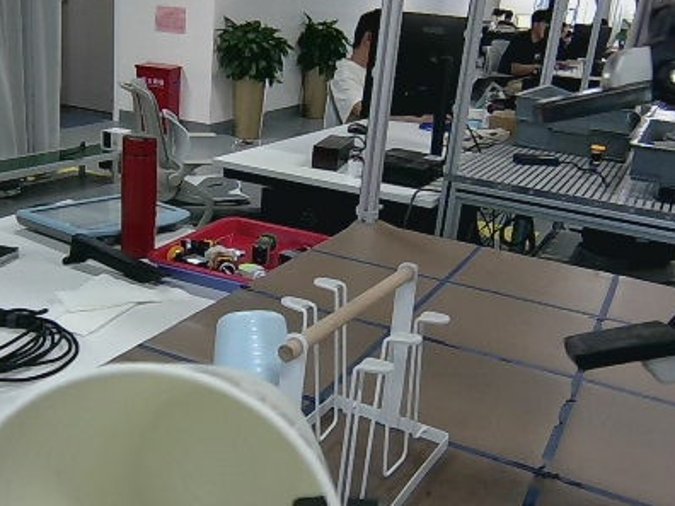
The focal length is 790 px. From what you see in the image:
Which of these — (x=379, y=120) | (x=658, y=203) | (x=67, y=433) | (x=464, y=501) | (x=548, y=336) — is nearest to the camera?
(x=67, y=433)

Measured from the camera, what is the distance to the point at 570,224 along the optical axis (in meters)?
1.94

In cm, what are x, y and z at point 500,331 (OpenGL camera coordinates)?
(22.2, -10.7, -109.6)

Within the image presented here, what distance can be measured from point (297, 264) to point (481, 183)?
88.4 centimetres

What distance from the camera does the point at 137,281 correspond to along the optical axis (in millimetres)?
1315

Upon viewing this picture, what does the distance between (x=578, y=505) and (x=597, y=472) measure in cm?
6.6

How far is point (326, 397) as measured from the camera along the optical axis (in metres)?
0.84

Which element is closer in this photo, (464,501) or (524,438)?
(464,501)

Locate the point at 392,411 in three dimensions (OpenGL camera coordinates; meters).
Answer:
(0.056, -0.161, -0.804)

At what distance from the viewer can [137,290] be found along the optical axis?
1283 millimetres

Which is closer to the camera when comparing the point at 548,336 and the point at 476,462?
the point at 476,462

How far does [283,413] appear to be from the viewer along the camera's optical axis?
172 mm

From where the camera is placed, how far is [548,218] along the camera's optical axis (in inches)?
77.24

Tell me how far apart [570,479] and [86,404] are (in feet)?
2.20

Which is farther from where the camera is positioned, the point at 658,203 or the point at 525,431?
the point at 658,203

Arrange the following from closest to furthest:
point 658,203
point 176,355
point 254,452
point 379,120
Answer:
point 254,452 < point 176,355 < point 379,120 < point 658,203

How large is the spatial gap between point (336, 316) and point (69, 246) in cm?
97.2

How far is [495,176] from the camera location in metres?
2.05

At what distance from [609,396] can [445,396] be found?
200mm

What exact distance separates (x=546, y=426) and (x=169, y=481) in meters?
0.71

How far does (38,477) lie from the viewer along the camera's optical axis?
0.19 metres

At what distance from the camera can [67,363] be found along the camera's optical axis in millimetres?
1026

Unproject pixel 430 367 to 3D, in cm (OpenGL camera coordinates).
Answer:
(11.2, -13.9, -96.6)
